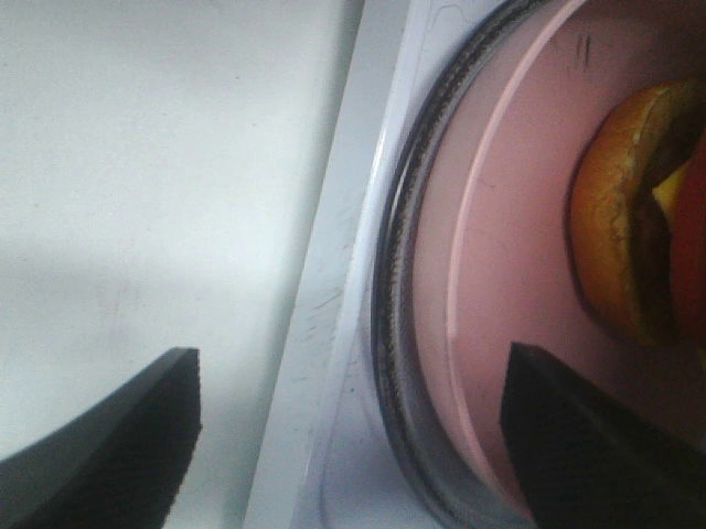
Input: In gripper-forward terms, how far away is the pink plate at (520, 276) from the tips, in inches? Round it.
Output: 3 in
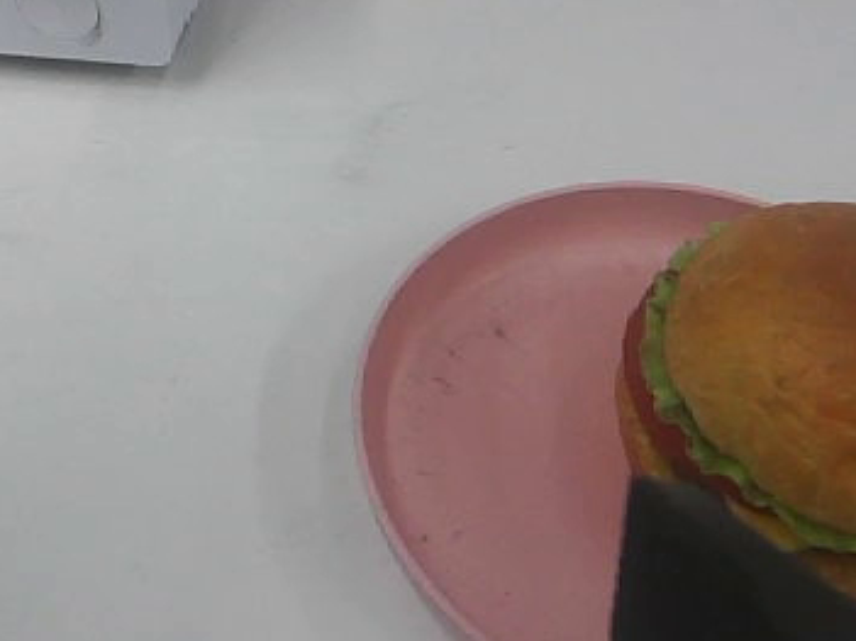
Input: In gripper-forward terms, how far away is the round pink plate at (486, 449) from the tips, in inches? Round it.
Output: 10 in
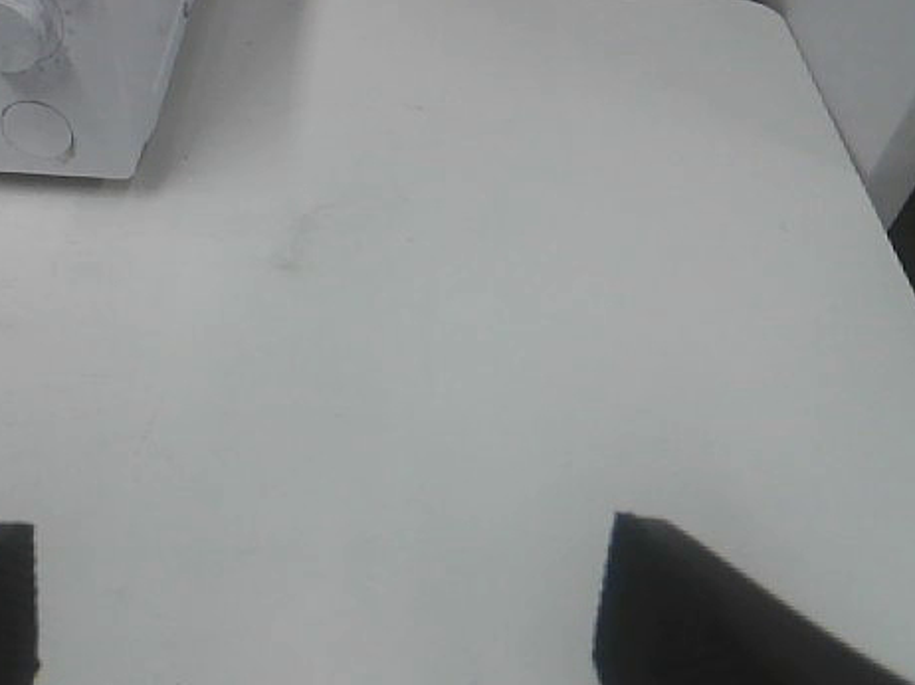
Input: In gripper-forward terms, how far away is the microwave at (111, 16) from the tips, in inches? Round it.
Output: 15 in
